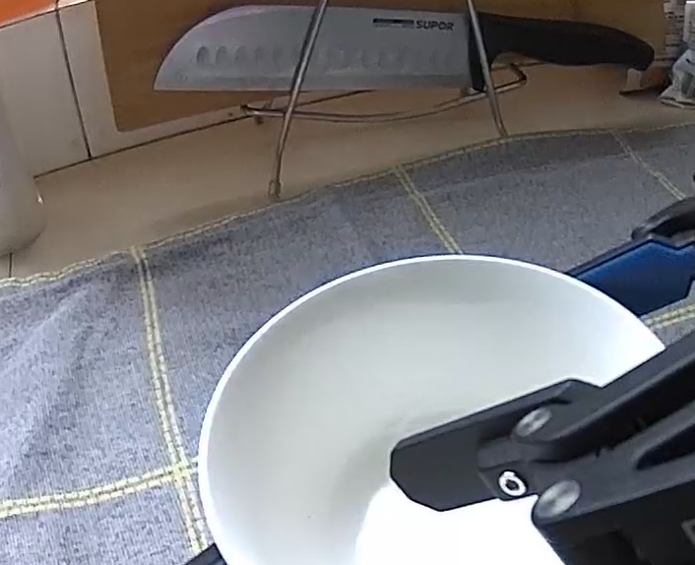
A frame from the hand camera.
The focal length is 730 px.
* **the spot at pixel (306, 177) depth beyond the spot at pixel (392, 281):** 22.9 centimeters.
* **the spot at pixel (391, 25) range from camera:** 38.9 centimeters.
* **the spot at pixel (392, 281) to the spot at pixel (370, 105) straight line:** 30.6 centimeters.
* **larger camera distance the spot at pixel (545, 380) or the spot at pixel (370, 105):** The spot at pixel (370, 105).
